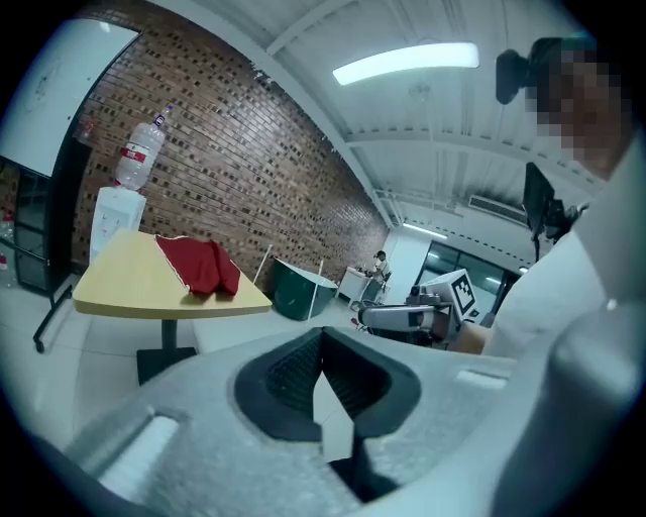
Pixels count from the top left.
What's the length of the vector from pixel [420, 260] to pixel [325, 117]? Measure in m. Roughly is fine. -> 4.5 m or so.
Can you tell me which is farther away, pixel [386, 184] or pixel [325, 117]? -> Pixel [386, 184], I'd say.
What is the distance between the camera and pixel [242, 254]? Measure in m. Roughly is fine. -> That's 1.7 m.
